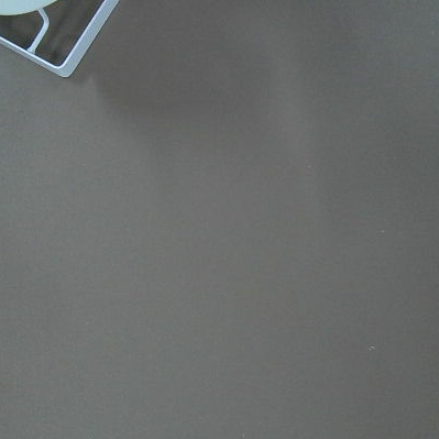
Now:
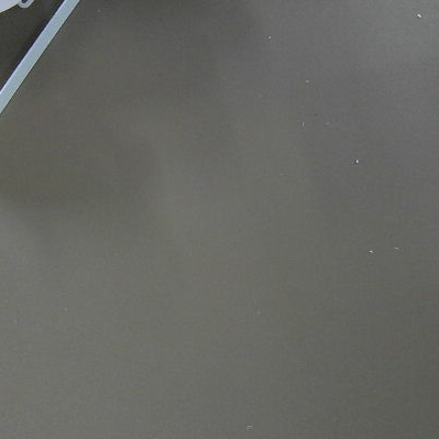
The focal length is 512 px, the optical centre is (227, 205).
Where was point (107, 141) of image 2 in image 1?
[221, 48]
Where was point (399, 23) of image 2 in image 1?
out of view
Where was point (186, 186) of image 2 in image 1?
[306, 99]
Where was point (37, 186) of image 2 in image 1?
[149, 94]
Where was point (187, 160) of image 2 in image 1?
[307, 71]
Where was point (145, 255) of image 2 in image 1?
[262, 170]
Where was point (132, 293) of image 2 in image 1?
[248, 208]
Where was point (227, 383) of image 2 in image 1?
[346, 305]
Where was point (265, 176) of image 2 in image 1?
[392, 91]
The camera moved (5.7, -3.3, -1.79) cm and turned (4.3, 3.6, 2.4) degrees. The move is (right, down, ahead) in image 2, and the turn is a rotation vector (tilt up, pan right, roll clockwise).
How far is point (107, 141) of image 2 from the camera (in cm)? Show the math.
In image 1: (221, 48)
Lens distortion: small
With the camera's turn undone = (221, 48) rotated by (-4.3, -3.6, -2.4) degrees = (184, 90)
Shift in x = 184 - 107 = 77 px
Pixels from centre = 184 - 227 = -43 px
Depth = (focal length × move right - pixels from centre × move ahead) / shift = (512 × 5.7 - (-43) × (-1.79)) / 77 = (2918.4 - 76.97) / 77 = 2841.43 / 77 = 36.9 cm
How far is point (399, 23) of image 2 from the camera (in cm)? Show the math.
In image 1: out of view, so can't triangulate
Depth ≈ 39.8 cm
